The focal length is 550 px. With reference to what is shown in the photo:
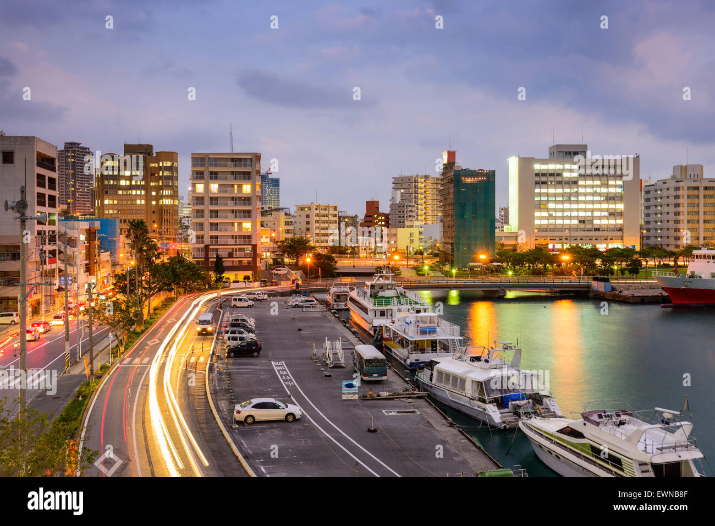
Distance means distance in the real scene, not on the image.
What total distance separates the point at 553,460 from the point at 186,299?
2105 inches

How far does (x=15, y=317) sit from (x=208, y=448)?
4024 cm

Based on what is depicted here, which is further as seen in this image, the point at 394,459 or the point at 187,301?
the point at 187,301

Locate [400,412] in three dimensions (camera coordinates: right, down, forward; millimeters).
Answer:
(1947, 6734, 24969)

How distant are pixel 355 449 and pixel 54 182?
58.2 meters

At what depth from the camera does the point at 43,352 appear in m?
38.4

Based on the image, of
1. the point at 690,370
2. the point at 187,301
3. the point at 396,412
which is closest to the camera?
the point at 396,412

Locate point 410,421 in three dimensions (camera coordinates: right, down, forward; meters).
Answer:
(2.26, 6.75, 23.62)

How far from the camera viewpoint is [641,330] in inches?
2313

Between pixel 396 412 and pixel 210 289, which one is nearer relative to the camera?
pixel 396 412

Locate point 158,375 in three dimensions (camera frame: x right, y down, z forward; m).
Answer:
(-10.83, 6.11, 30.08)

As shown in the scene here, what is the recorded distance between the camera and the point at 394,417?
79.2ft

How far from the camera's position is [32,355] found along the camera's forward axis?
37.8 meters

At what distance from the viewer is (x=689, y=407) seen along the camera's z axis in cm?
3098

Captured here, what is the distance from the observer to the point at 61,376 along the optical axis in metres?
31.7

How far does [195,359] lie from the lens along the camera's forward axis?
34719mm

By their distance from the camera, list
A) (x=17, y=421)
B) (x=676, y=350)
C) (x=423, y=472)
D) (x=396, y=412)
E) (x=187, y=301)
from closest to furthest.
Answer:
(x=17, y=421) → (x=423, y=472) → (x=396, y=412) → (x=676, y=350) → (x=187, y=301)

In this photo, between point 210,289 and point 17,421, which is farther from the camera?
point 210,289

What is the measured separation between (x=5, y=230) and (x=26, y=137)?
10092mm

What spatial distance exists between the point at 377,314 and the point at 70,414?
31762 mm

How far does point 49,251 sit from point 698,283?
83.5 meters

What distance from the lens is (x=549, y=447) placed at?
2184 cm
